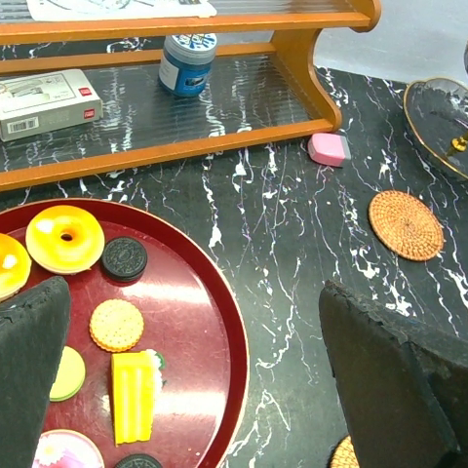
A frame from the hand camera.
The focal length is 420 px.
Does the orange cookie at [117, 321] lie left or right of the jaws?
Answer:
left
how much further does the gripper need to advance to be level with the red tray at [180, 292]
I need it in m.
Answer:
0.147
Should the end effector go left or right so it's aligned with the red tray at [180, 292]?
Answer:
left
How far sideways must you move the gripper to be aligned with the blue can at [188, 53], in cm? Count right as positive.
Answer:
-1.1
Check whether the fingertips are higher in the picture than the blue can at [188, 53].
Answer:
no
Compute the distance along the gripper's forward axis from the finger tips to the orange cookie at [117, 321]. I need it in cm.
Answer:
10.4
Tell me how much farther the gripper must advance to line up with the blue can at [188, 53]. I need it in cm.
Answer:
40.8
